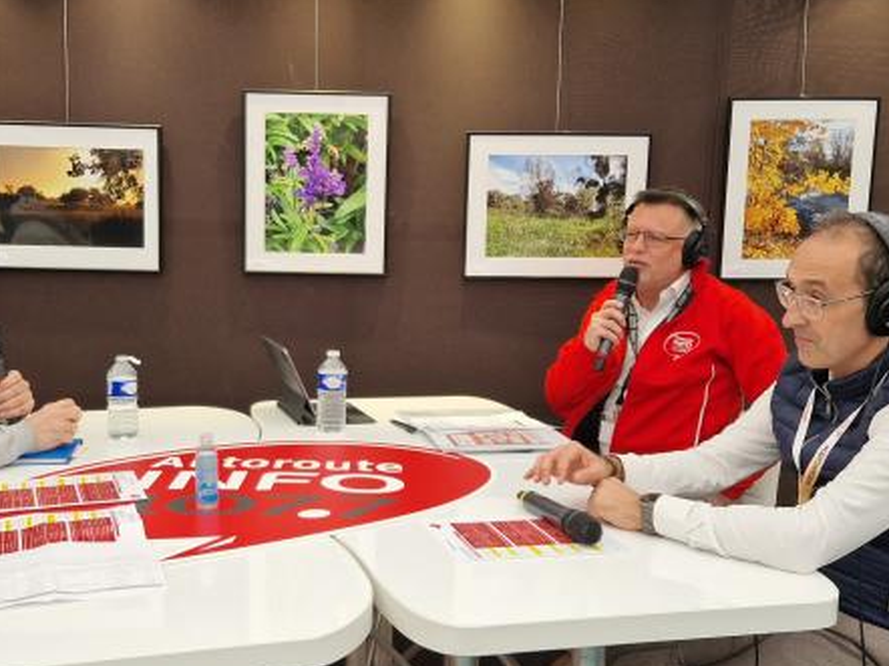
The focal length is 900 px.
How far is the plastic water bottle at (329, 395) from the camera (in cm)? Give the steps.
Opposite edges: (332, 348), (330, 433)
Actual size ~ 26.8 cm
Size in the image = sqrt((332 - 330)**2 + (433 - 348)**2) = 85 px
Depth = focal length * actual size / size in the image = 900 * 26.8 / 85 = 283.8 cm
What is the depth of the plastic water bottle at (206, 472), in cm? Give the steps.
Opposite edges: (206, 435), (207, 509)
Actual size ~ 16.9 cm
Size in the image = sqrt((207 - 206)**2 + (509 - 435)**2) = 74 px
Depth = focal length * actual size / size in the image = 900 * 16.9 / 74 = 205.5 cm
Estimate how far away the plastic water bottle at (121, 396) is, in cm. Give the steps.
Opposite edges: (123, 354), (121, 438)
Actual size ~ 25.4 cm
Size in the image = sqrt((123 - 121)**2 + (438 - 354)**2) = 84 px
Depth = focal length * actual size / size in the image = 900 * 25.4 / 84 = 272.1 cm
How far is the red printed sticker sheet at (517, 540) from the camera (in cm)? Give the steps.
Opposite edges: (451, 548), (603, 542)
Actual size ~ 31.3 cm
Size in the image = sqrt((603 - 451)**2 + (548 - 542)**2) = 152 px
Depth = focal length * actual size / size in the image = 900 * 31.3 / 152 = 185.3 cm
